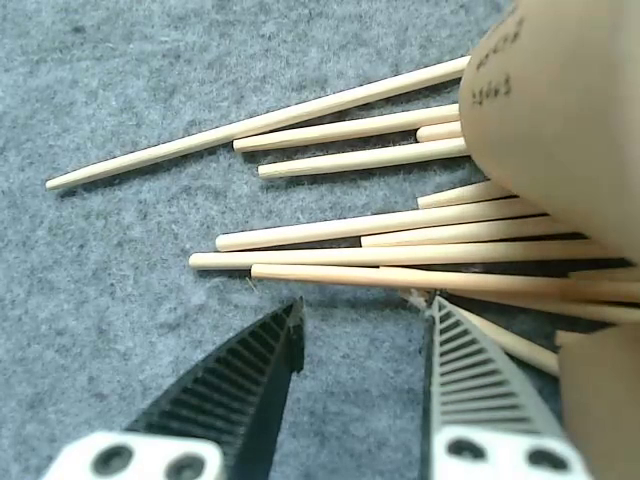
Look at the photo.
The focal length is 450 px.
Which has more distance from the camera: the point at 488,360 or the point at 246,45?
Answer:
the point at 246,45
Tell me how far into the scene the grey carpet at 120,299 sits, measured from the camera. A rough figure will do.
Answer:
6 inches
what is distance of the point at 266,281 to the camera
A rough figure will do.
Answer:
6 inches
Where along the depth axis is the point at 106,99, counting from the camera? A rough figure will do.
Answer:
7 inches
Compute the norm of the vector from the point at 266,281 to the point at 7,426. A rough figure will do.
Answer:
4 inches
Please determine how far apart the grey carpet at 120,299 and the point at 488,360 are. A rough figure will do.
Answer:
5 inches
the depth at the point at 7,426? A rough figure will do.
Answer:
6 inches
